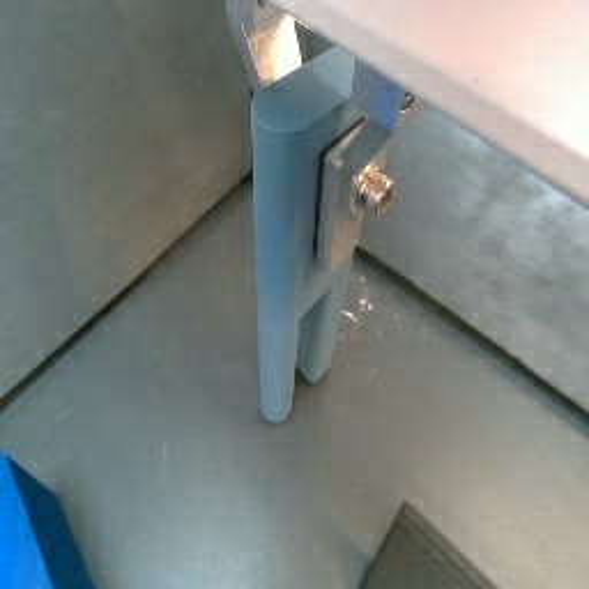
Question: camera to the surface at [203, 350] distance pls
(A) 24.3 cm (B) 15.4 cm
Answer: (A)

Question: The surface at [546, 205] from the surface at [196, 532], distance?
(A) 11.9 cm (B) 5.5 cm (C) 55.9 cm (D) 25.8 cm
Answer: (D)

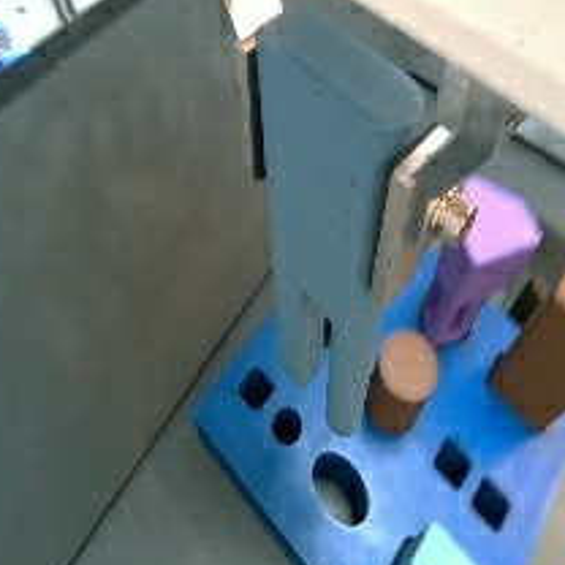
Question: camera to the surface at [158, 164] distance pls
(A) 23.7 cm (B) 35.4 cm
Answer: (B)

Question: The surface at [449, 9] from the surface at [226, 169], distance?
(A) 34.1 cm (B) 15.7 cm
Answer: (A)

